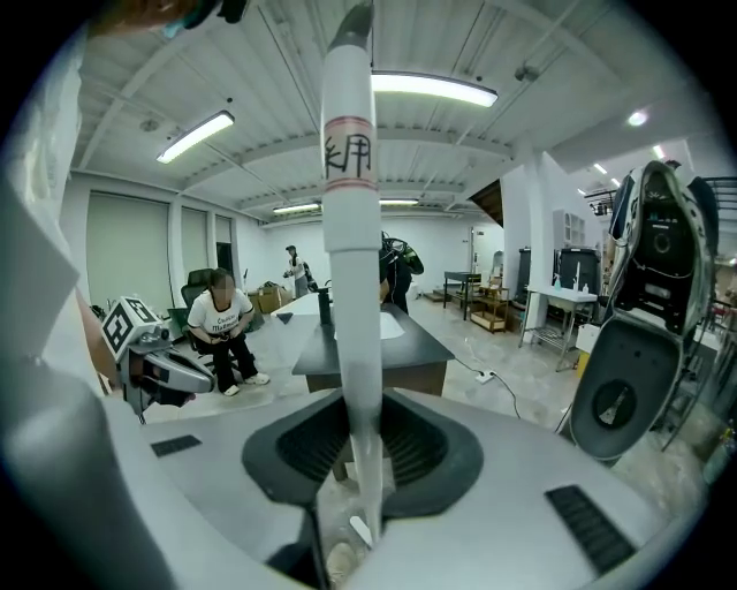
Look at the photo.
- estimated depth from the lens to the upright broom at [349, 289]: 0.07 metres.
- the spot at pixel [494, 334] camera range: 2.17 metres.
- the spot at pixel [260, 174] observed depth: 2.38 metres.
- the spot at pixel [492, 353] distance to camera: 1.72 metres.
